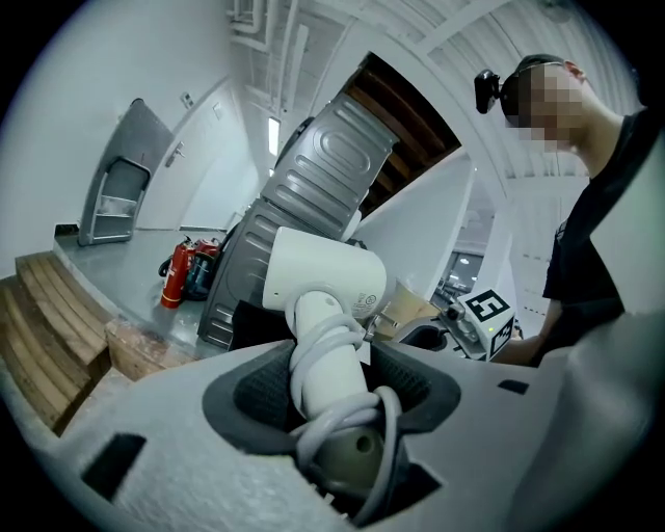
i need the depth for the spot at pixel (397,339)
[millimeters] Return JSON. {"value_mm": 212}
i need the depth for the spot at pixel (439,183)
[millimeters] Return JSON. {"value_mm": 1487}
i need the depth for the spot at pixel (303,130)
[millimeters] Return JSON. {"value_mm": 675}
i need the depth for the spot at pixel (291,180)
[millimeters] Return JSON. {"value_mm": 703}
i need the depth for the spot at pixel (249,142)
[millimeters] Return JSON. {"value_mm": 2561}
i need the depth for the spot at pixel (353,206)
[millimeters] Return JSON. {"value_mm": 837}
